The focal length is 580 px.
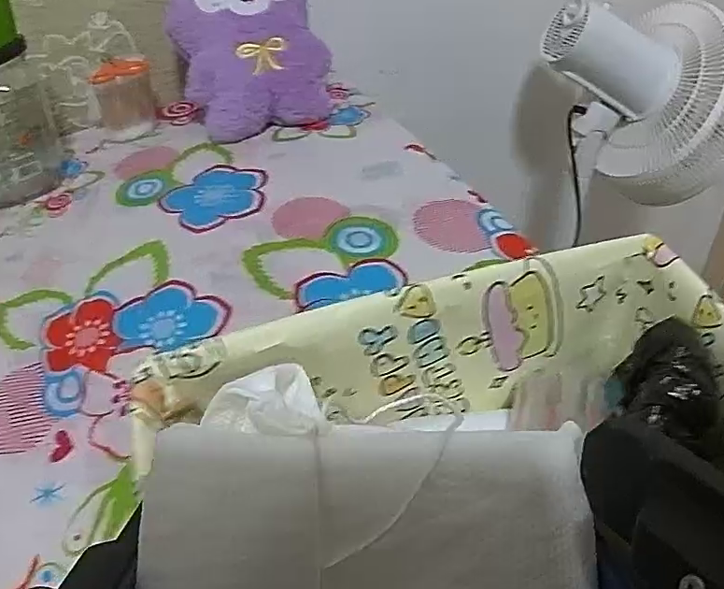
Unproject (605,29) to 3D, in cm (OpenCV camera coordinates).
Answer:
(26.9, -30.1, 55.5)

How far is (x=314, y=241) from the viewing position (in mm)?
373

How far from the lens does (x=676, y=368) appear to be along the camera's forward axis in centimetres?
16.2

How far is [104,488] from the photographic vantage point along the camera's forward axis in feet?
0.777

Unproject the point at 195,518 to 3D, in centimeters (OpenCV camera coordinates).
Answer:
(-2.7, 3.5, 8.5)

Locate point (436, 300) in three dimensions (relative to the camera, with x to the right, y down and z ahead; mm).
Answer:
(24, 2, 182)

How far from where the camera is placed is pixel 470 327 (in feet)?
0.628

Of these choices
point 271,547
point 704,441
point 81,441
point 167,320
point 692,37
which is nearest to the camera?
point 271,547

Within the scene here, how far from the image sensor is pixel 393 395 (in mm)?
194

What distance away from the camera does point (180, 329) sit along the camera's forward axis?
0.315 metres

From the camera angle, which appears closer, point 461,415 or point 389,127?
point 461,415

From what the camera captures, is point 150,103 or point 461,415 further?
point 150,103

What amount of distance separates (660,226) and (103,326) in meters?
1.110

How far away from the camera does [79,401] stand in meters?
0.276

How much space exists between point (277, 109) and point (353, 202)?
0.498 feet

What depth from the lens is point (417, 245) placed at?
365 millimetres

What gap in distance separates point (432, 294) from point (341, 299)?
0.497ft

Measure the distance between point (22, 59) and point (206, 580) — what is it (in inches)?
18.83

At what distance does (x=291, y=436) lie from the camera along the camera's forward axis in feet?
0.310

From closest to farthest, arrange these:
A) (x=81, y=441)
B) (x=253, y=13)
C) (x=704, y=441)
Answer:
(x=704, y=441), (x=81, y=441), (x=253, y=13)

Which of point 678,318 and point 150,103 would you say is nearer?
point 678,318

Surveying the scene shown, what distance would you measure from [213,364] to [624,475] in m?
0.118

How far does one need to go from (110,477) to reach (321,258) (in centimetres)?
18.4
